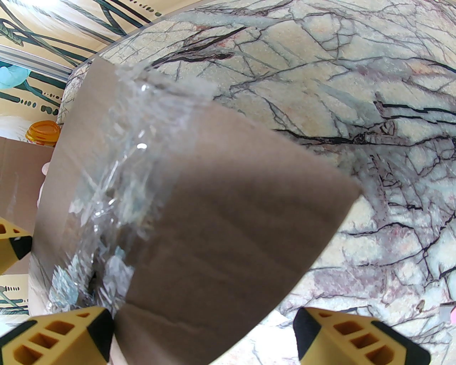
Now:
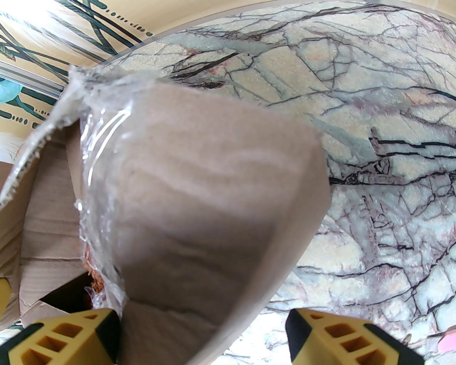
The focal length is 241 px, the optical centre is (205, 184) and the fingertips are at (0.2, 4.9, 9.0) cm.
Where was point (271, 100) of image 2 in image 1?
[280, 68]
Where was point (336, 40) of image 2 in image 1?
[338, 14]
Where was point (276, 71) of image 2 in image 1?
[284, 42]
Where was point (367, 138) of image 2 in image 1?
[372, 101]
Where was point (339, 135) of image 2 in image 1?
[345, 99]
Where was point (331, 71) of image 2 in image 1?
[335, 42]
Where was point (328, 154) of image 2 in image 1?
[336, 116]
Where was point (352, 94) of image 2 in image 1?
[355, 63]
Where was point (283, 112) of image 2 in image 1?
[291, 78]
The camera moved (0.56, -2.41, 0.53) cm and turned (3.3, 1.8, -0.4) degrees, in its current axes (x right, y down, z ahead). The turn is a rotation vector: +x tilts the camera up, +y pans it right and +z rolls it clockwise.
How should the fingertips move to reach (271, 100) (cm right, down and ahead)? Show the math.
Match in image 1: (280, 68)
Lens distortion: too large to triangulate
Depth ~ 22.3 cm
Right of the camera ~ 6.7 cm
Down from the camera ~ -8.4 cm
Offset = (right, down, depth) - fingertips = (6.7, -8.4, 22.3) - (0.2, 4.9, 9.0) = (6.5, -13.3, 13.3) cm
Between the fingers? no
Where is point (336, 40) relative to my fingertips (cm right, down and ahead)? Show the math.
Match in image 1: (338, 14)
Lens distortion: too large to triangulate
Depth ~ 19.0 cm
Right of the camera ~ 14.2 cm
Down from the camera ~ -15.7 cm
Offset = (right, down, depth) - fingertips = (14.2, -15.7, 19.0) - (0.2, 4.9, 9.0) = (14.0, -20.6, 10.0) cm
Between the fingers? no
